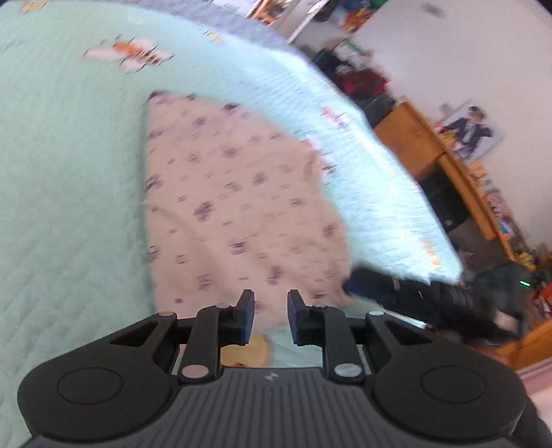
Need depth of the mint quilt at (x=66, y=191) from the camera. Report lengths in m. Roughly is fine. The mint quilt at (x=66, y=191) sits about 0.15 m away.
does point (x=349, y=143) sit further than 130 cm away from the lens nope
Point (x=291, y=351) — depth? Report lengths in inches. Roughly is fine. The camera is 8 in from point (x=291, y=351).
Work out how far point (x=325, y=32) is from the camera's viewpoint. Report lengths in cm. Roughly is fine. It's about 221 cm away.
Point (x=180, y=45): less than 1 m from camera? yep
